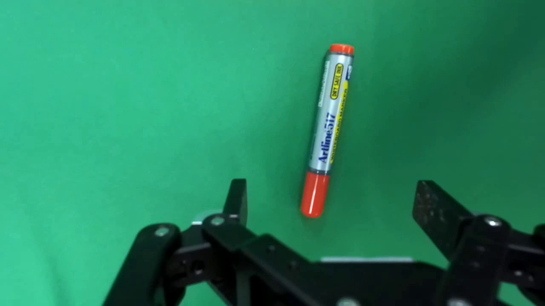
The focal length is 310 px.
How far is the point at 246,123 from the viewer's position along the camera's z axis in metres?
0.237

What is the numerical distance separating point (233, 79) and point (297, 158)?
7.7 centimetres

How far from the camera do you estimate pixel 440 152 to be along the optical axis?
242 millimetres

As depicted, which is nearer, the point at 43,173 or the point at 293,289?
the point at 293,289

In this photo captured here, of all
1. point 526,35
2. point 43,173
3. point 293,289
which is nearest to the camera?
point 293,289

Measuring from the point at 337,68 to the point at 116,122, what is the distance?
0.168m

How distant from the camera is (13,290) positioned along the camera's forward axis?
0.267 meters

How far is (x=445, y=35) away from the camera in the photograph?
22.4 centimetres

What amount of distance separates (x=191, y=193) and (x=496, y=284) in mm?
209

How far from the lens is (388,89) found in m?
0.232

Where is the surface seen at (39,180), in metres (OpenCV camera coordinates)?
(-0.184, 0.020, 0.246)

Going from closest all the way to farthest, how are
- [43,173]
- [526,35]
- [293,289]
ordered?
1. [293,289]
2. [526,35]
3. [43,173]

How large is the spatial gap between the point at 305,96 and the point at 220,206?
0.360ft

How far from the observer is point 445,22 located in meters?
0.222

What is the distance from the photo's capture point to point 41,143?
24.0cm

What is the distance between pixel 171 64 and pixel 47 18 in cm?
9.1

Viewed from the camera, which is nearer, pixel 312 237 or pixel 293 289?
pixel 293 289

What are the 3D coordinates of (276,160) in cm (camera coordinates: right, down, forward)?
(0.2, 0.4, 24.3)

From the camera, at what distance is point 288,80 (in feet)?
0.756

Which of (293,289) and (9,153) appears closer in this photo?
(293,289)

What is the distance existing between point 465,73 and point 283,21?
0.139 m

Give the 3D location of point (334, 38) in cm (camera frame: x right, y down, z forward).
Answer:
(4.3, -8.4, 22.4)

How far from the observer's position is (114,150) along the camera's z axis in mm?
241
